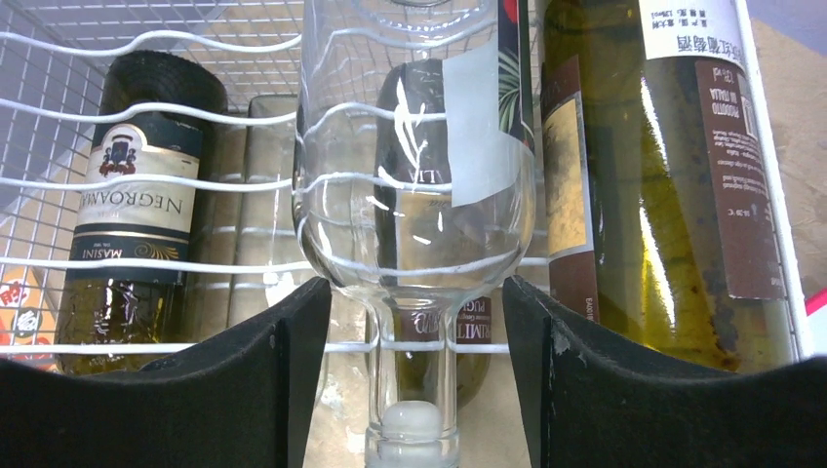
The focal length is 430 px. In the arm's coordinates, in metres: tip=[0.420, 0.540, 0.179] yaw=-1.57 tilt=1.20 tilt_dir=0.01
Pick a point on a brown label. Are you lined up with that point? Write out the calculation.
Brown label: pixel (736, 163)
Where the gripper would land if lowered straight down: (416, 284)
Gap right in the image ≈ 0.102 m
Gap up in the image ≈ 0.032 m
Image right, in the arm's axes = (cos(yaw), sin(yaw)) = (cos(-1.57), sin(-1.57)) = (0.001, -1.000)
Image up, in the arm's axes = (-sin(yaw), cos(yaw)) = (1.000, 0.001)
Move = gap right × image right + gap up × image up = 0.102 × (0.001, -1.000) + 0.032 × (1.000, 0.001) = (0.032, -0.102) m
New position = tip + move = (0.420, 0.540) + (0.032, -0.102) = (0.452, 0.438) m
Length of the move = √(0.032² + (-0.102)²) = 0.107 m
Lined up (within 0.02 m)? 0.107 ≥ 0.02, so no
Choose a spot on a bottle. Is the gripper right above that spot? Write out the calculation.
Bottle: pixel (664, 267)
Where the gripper would land if lowered straight down: (416, 284)
Gap right in the image ≈ 0.078 m
Gap up in the image ≈ 0.001 m
Image right, in the arm's axes = (cos(yaw), sin(yaw)) = (cos(-1.57), sin(-1.57)) = (0.001, -1.000)
Image up, in the arm's axes = (-sin(yaw), cos(yaw)) = (1.000, 0.001)
Move = gap right × image right + gap up × image up = 0.078 × (0.001, -1.000) + 0.001 × (1.000, 0.001) = (0.001, -0.078) m
New position = tip + move = (0.420, 0.540) + (0.001, -0.078) = (0.421, 0.462) m
Length of the move = √(0.001² + (-0.078)²) = 0.078 m
Lined up (within 0.02 m)? 0.078 ≥ 0.02, so no
